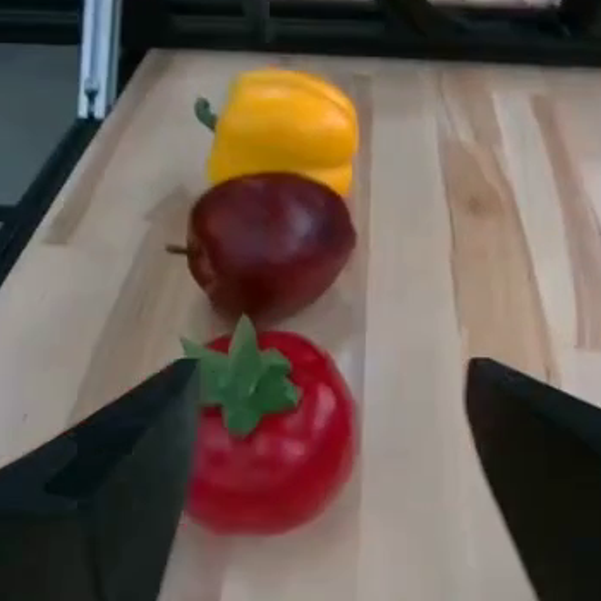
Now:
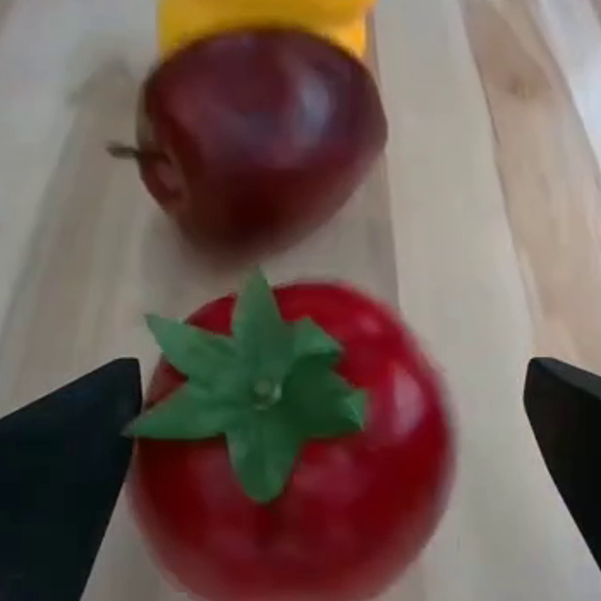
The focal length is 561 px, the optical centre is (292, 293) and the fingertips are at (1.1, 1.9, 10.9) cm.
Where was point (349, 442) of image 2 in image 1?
[291, 415]
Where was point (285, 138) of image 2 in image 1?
[279, 245]
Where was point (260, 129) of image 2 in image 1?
[261, 239]
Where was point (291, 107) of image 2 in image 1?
[282, 225]
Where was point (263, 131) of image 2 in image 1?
[263, 240]
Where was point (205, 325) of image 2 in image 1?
[214, 347]
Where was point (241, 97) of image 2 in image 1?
[250, 219]
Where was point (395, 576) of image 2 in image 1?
[321, 505]
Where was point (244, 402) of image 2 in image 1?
[234, 390]
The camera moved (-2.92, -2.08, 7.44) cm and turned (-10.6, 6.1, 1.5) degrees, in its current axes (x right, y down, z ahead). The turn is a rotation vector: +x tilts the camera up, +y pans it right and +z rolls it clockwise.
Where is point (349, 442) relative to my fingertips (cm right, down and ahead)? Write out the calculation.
Same point in image 1: (291, 415)
Lens distortion: small
Without the rotation = (291, 415) rotated by (10.6, -6.1, -1.5) degrees = (233, 310)
Disparity in y = 310 − 442 = -132 px
Pixels from centre = 310 − 293 = 17 px
Depth = (focal length × move down − pixels from centre × move ahead) ÷ disparity = (561 × (-2.08) − 17 × 7.44) ÷ (-132) = (-1166.88 − 126.48) ÷ (-132) = -1293.36 ÷ (-132) = 9.8 cm
Right of the camera = (x − centre x) × depth ÷ focal length = (349 − 292) × 9.8 ÷ 561 = 1.0 cm
Down from the camera = (y − centre y) × depth ÷ focal length = (442 − 293) × 9.8 ÷ 561 = 2.6 cm
From the fingertips = (right, down, depth) − fingertips = (1.0, 2.6, 9.8) − (1.1, 1.9, 10.9) = (-0.1, 0.7, -1.1) cm
Between the fingers? yes
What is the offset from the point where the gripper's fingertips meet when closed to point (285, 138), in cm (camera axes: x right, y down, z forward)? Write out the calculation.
Same point in image 1: (279, 245)
Lens distortion: small
Without the rotation = (279, 245) rotated by (10.6, -6.1, -1.5) degrees = (215, 138)
Disparity in x = 215 − 285 = -70 px
Pixels from centre = 215 − 292 = -77 px
Depth = (focal length × move right − pixels from centre × move ahead) ÷ disparity = (561 × (-2.92) − (-77) × 7.44) ÷ (-70) = (-1638.12 − (-572.88)) ÷ (-70) = -1065.24 ÷ (-70) = 15.2 cm
Right of the camera = (x − centre x) × depth ÷ focal length = (285 − 292) × 15.2 ÷ 561 = -0.2 cm
Down from the camera = (y − centre y) × depth ÷ focal length = (138 − 293) × 15.2 ÷ 561 = -4.2 cm
From the fingertips = (right, down, depth) − fingertips = (-0.2, -4.2, 15.2) − (1.1, 1.9, 10.9) = (-1.3, -6.1, 4.3) cm
Between the fingers? no
